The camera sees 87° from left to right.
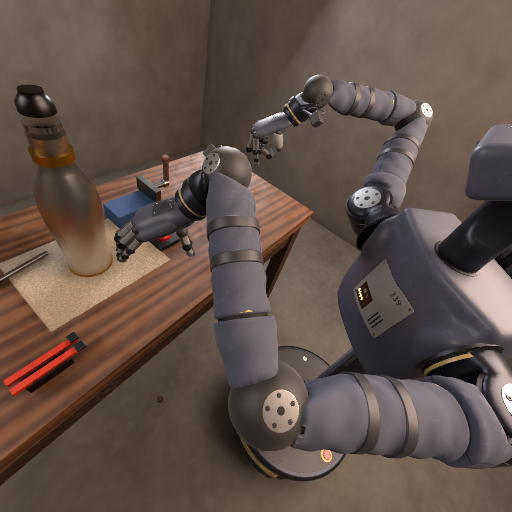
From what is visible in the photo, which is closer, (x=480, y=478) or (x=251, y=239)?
(x=251, y=239)

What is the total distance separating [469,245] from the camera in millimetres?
418

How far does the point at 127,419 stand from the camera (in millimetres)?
1231

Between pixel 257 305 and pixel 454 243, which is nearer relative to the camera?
pixel 257 305

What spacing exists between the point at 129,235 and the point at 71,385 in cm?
41.0

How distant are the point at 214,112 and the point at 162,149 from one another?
63.0cm

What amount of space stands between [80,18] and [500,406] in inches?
96.32

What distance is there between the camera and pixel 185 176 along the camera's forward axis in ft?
3.96

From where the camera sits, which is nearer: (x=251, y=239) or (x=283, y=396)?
(x=283, y=396)

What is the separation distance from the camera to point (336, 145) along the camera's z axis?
207.9cm

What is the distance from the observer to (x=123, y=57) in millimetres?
1898

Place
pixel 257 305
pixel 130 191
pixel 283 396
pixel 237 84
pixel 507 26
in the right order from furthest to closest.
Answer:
pixel 237 84, pixel 507 26, pixel 130 191, pixel 257 305, pixel 283 396

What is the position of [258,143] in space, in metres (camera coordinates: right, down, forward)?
(0.007, -0.298, 0.712)

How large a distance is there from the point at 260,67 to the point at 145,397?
241.9 cm

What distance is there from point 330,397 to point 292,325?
1.49 metres

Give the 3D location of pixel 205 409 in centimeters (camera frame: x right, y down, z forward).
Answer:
(-24.9, 75.7, 132.6)

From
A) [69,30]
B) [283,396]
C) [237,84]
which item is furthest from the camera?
[237,84]

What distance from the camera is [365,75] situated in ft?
5.72

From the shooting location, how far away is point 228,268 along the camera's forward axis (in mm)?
323

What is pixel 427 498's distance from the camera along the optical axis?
128.5 centimetres

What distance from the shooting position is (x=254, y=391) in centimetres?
28.4

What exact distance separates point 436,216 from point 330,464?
1048mm

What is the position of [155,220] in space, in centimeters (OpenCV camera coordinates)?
(-15.8, -5.6, 42.3)
